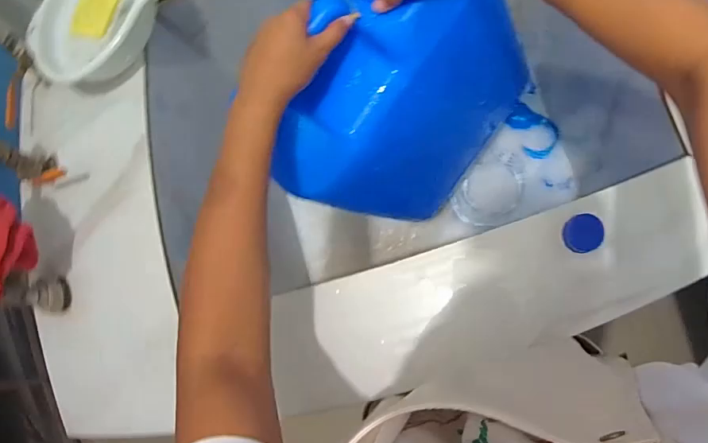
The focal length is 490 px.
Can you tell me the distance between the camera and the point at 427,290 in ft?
1.56

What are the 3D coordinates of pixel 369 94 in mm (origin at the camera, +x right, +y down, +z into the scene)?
(14, -121, 461)

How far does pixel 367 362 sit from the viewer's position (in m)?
0.47

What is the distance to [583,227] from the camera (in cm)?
43.5

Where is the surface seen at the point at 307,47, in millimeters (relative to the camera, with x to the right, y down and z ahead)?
(-46, -149, 412)

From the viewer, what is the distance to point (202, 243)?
35.8 cm

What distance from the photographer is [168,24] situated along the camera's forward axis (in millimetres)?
615

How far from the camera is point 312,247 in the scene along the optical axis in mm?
913

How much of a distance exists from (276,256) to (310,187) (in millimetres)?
487

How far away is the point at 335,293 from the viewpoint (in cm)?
49.5

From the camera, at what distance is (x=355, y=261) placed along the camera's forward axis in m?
0.91

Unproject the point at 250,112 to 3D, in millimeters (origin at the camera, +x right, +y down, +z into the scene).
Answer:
(-86, -84, 388)

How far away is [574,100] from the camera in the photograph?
31.86 inches
